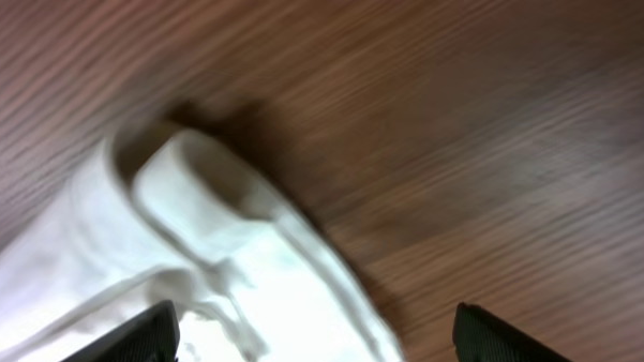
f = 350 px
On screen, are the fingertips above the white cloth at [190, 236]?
No.
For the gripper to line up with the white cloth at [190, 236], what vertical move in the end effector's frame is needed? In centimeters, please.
Up 0.5 centimetres.
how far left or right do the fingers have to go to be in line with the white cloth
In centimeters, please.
Left 4.8 centimetres.
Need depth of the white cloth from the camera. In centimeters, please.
12.5 centimetres.
